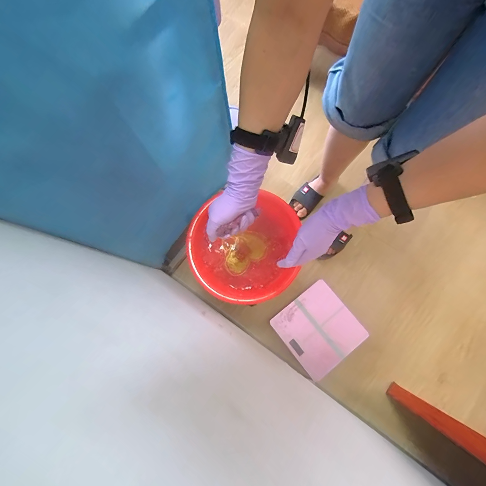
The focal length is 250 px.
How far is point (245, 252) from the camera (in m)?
0.652
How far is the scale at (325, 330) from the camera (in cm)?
88.4
